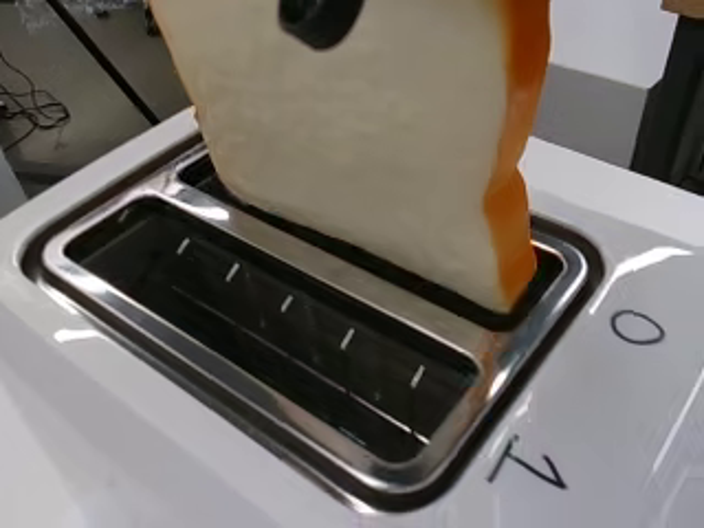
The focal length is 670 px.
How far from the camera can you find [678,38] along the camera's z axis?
1145 mm

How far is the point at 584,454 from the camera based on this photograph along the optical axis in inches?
5.73

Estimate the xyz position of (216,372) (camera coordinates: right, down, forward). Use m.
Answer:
(-0.035, 0.028, 0.170)

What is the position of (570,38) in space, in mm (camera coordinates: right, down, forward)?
(458, -480, 1431)

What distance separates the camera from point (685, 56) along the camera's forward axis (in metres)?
1.154

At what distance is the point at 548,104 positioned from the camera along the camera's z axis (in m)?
1.427

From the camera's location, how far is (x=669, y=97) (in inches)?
48.05

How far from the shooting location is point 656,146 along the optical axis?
1.295 meters

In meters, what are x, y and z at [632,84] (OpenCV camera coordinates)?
(0.525, -0.341, 1.277)

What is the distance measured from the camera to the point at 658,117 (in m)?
1.258

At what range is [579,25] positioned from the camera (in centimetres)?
147.4

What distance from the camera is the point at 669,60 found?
3.871 ft
